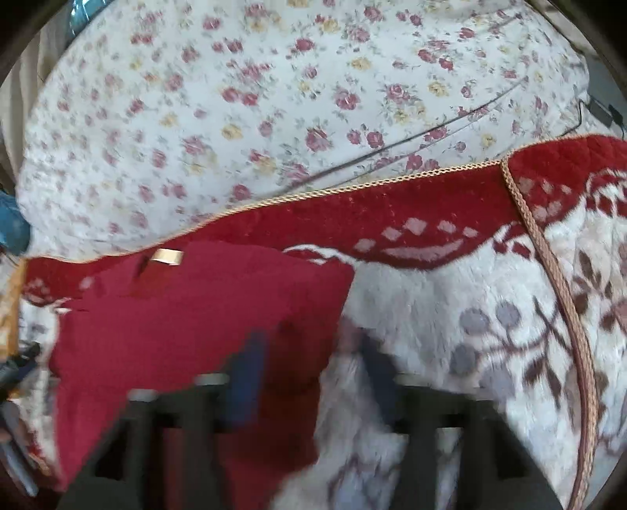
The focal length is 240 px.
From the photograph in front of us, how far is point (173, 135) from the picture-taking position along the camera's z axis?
252mm

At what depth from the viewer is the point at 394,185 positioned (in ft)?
0.864

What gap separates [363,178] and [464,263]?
157mm

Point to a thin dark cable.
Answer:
(436, 127)

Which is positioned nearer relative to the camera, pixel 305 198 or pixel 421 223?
pixel 421 223

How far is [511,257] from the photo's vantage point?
0.167 m

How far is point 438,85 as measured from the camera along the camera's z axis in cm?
19.9

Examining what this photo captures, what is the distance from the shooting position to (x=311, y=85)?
22.3 centimetres

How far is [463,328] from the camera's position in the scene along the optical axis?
0.142 meters

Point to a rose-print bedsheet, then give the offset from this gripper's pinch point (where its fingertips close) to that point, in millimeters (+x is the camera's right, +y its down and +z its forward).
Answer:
[274, 98], offset (-42, -240, 102)

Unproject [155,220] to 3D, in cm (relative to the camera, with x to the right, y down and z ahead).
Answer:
(-23.9, -7.8, 31.4)

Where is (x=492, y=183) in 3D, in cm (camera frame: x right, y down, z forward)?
(22.6, -10.7, 22.0)

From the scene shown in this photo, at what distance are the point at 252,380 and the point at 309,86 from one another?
29.4 centimetres

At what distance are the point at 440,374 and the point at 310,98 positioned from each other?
0.972ft

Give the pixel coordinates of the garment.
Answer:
[188, 322]

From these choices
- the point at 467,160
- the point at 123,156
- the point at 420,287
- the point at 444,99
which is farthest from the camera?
the point at 123,156

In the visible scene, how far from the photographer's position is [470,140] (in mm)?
224

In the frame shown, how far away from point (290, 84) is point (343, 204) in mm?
164

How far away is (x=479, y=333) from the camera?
135 mm

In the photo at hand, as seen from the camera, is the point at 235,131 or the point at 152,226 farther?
the point at 152,226
